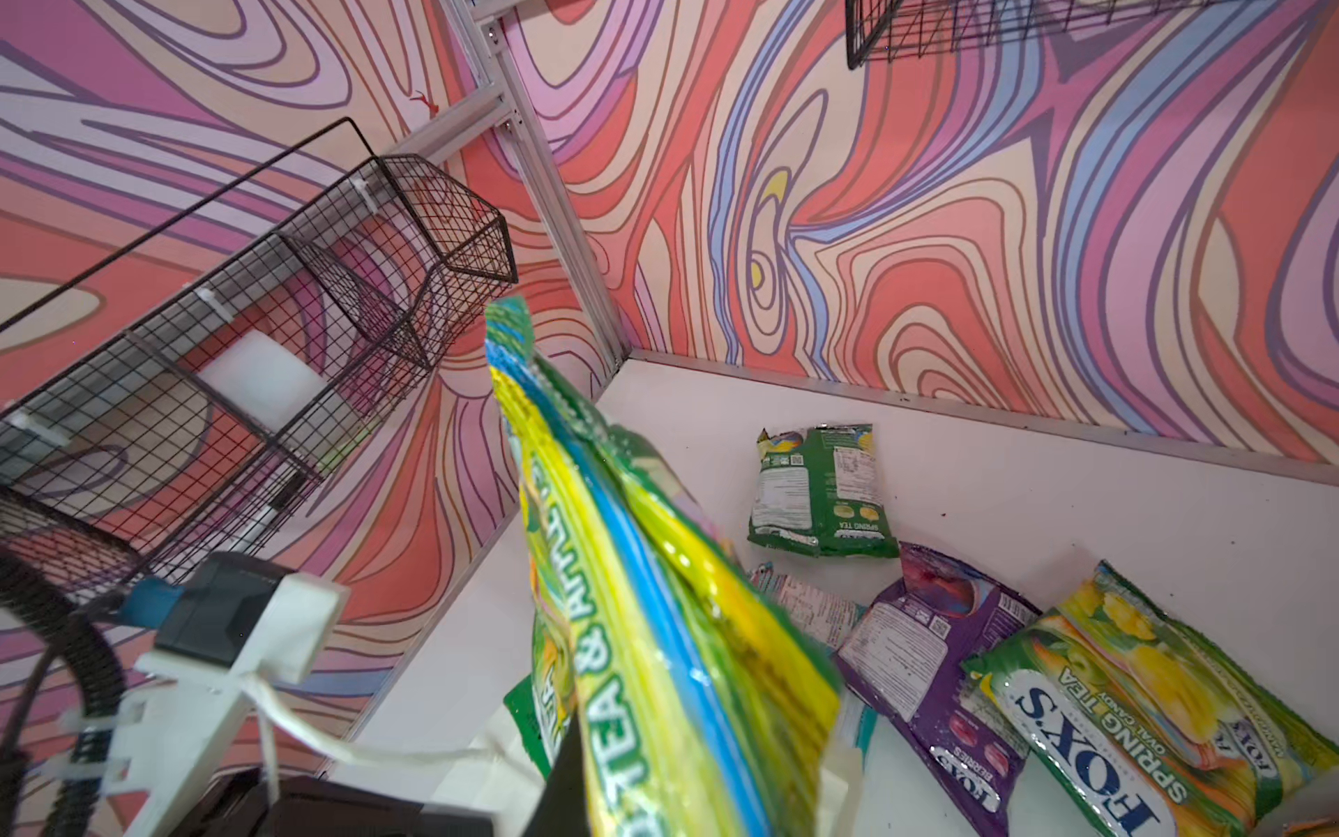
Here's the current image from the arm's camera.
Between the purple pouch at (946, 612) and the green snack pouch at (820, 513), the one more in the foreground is the purple pouch.
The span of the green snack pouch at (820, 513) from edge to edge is 12.1 cm.
